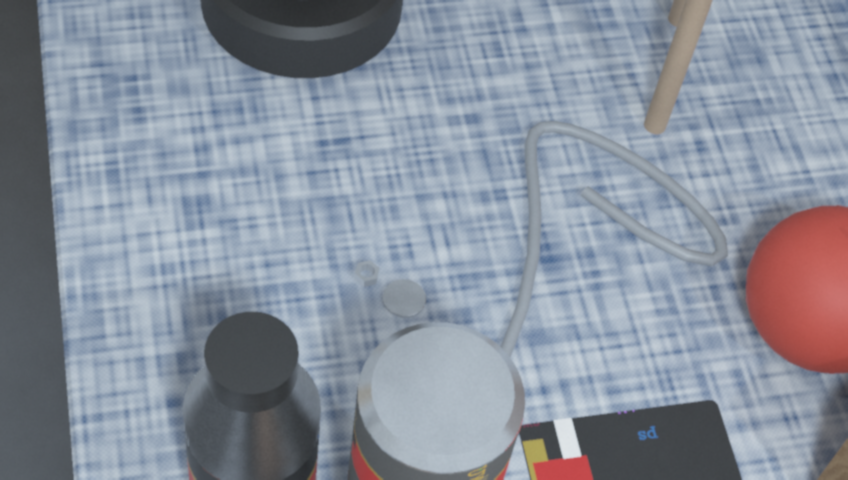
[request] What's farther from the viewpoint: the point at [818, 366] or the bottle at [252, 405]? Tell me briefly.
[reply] It would be the point at [818, 366].
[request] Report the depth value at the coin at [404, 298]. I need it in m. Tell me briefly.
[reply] It's about 0.640 meters away.
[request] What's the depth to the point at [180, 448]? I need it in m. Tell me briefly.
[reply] Roughly 0.595 meters from the viewpoint.
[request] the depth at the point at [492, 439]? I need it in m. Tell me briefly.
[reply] Approximately 0.461 meters.
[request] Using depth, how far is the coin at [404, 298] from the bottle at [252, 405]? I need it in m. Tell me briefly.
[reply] It's about 0.173 meters.
